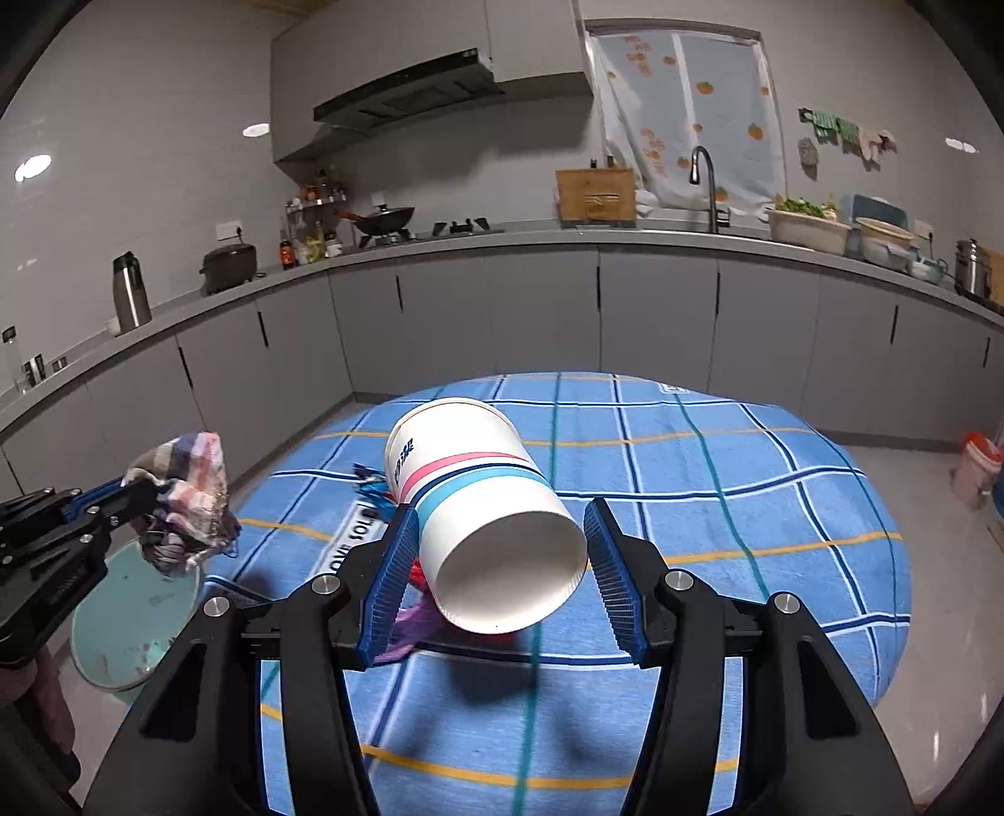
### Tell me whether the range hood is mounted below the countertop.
No, the range hood is above the countertop.

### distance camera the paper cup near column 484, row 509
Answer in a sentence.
The paper cup near column 484, row 509 appears at a camera distance of 105 millimeters.

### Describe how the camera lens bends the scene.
Strong wide-angle, fisheye-like distortion.

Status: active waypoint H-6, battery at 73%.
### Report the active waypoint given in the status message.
The active waypoint is H-6.

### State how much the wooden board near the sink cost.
Can't tell from a photo.

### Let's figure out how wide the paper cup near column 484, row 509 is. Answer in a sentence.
Width-wise, the paper cup near column 484, row 509 comes in at 44 millimeters.

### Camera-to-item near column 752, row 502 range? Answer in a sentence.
The camera is separated from the item near column 752, row 502 by 276 millimeters.

